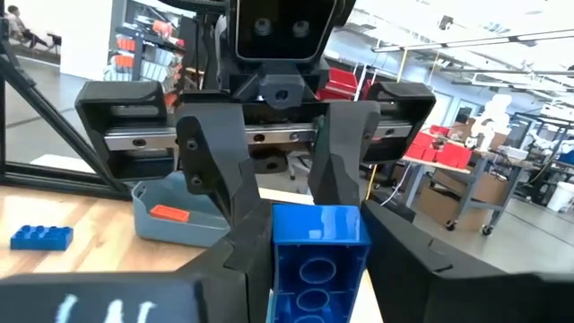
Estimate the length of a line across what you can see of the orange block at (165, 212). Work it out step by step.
Physical span ≈ 6.7 cm
Edges: (153, 209), (188, 218)
Span in pixels = sqrt((188 - 153)^2 + (218 - 209)^2) = 36 px
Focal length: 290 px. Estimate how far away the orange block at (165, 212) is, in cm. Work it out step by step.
Distance = focal length * physical span / span in pixels = 290 * 6.7 / 36 = 54.0 cm
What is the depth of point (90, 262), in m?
0.41
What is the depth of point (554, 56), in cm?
451.2
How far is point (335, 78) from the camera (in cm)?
480.7
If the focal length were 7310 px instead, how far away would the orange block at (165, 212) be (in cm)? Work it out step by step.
Distance = focal length * physical span / span in pixels = 7310 * 6.7 / 36 = 1360.5 cm
